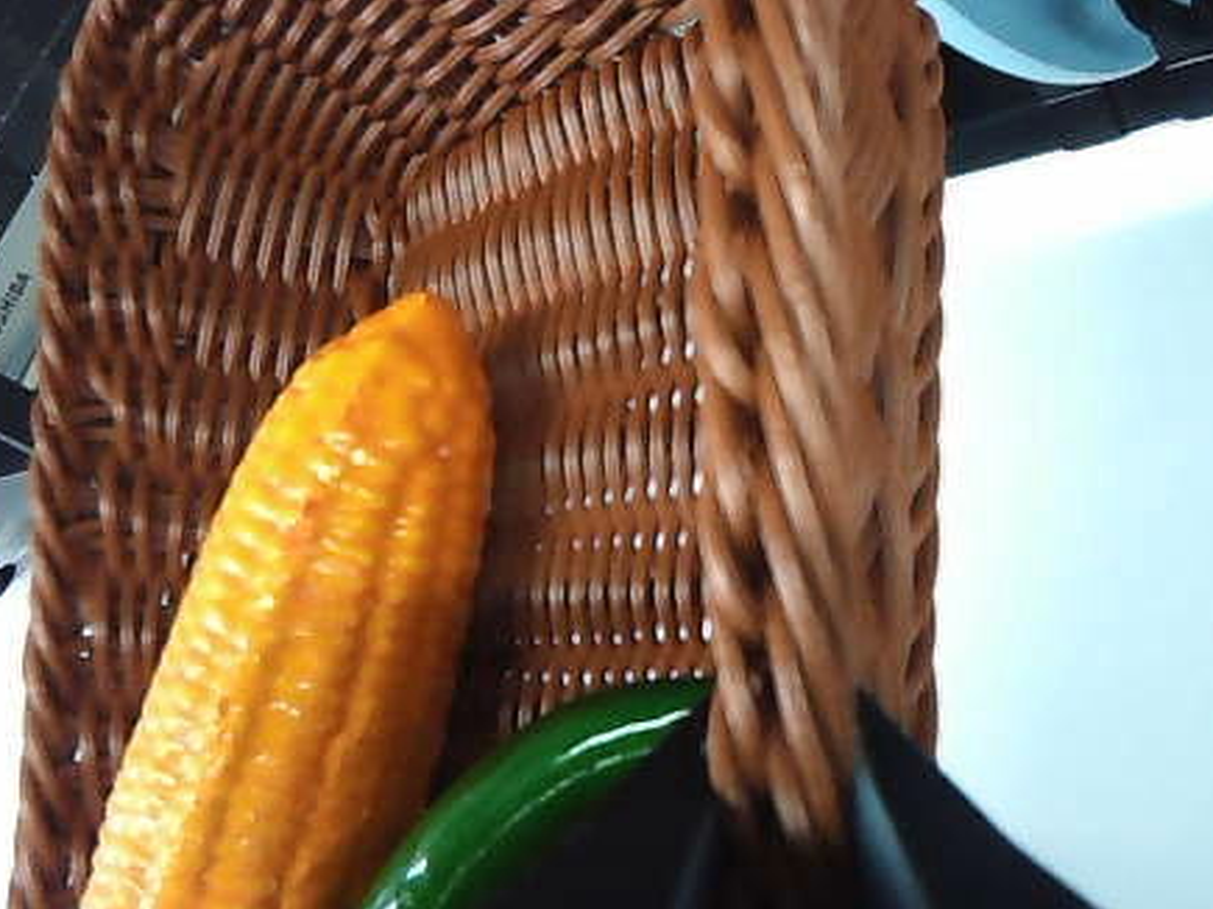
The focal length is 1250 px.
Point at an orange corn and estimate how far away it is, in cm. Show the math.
Pixel: (283, 751)
Edge pixels: (181, 608), (448, 705)
Size in the image = √((448 − 181)² + (705 − 608)²) = 284 px
Actual size ≈ 4.5 cm
Distance = focal length × actual size / size in the image = 1250 × 4.5 / 284 = 19.8 cm
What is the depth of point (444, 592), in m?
0.215
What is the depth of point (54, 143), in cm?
24.3
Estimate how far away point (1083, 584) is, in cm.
38.9
